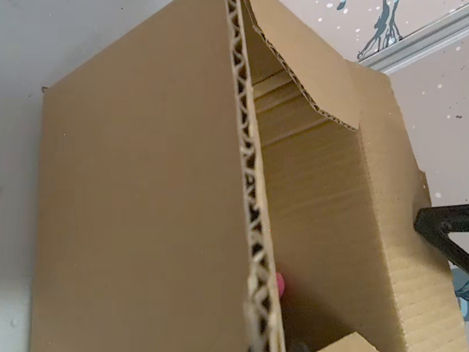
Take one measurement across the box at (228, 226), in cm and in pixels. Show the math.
Actual size ≈ 26.6 cm
Edge pixels: (36, 260), (427, 193)
Apparent size = √((427 - 36)² + (260 - 193)²) = 397 px
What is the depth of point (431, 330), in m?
0.246
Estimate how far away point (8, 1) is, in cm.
27.2
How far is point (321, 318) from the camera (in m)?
0.267
